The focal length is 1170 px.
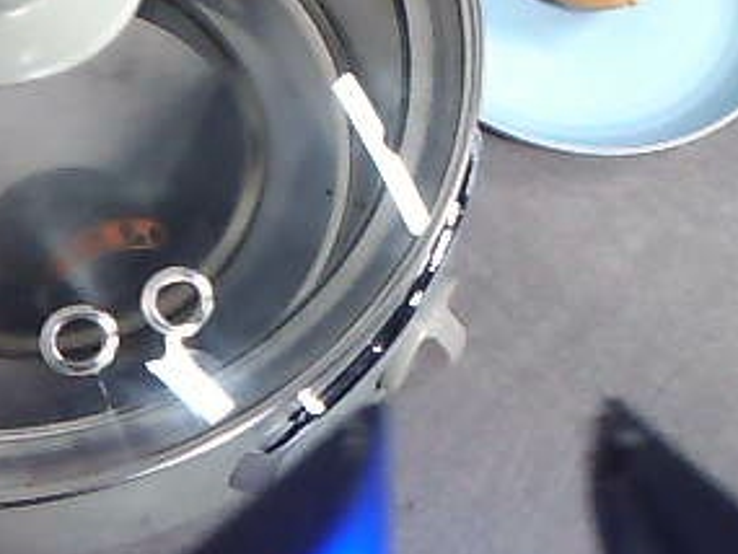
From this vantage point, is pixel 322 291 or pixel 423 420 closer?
pixel 322 291

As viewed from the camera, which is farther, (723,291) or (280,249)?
(723,291)

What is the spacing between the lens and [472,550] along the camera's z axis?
42.0 cm

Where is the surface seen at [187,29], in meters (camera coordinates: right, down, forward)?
(-0.062, -0.085, 0.406)

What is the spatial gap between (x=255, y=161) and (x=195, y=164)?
2.0cm

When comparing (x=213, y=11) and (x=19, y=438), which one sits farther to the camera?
(x=213, y=11)

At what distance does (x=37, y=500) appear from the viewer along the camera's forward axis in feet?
0.90

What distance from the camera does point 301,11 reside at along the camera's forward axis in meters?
0.41

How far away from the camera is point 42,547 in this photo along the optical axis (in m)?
0.33

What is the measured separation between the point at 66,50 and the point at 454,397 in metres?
0.21

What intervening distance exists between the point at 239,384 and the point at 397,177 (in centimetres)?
6.9

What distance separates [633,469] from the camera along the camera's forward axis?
115 millimetres

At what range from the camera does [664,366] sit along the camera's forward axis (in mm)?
446

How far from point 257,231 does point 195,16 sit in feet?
0.26

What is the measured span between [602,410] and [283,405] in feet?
0.59

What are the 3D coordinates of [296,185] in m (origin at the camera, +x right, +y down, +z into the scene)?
(-0.024, -0.031, 0.393)

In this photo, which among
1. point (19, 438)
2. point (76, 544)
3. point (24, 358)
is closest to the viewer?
point (19, 438)

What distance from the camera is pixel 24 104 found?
400 mm

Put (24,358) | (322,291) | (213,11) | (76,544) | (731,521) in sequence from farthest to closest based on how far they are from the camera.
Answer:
(213,11) → (24,358) → (76,544) → (322,291) → (731,521)

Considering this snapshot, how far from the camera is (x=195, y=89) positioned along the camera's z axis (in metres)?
0.41

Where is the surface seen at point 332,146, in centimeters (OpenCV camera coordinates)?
(-1.2, -4.3, 38.6)

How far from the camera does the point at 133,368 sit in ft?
1.03

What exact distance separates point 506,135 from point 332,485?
35.1 cm
